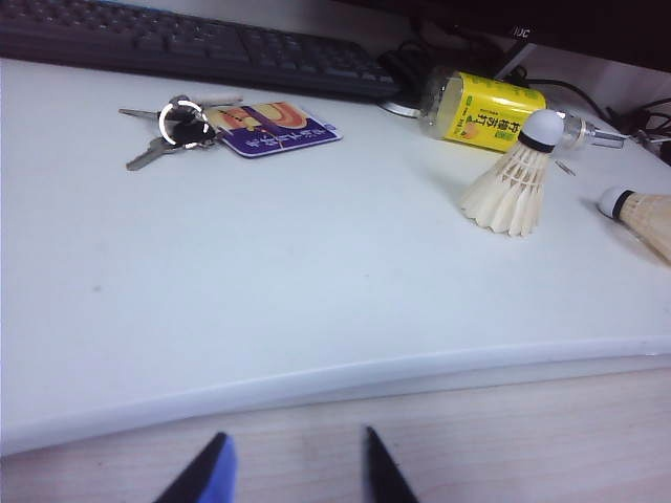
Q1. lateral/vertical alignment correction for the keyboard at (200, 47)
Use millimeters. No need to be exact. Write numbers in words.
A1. left by one hundred twenty-two millimetres and up by thirty-three millimetres

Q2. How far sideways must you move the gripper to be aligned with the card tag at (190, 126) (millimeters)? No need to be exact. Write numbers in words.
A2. left by one hundred three millimetres

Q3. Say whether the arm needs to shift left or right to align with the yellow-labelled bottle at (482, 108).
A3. right

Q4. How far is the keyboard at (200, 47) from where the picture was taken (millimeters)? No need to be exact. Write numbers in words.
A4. four hundred twenty-six millimetres

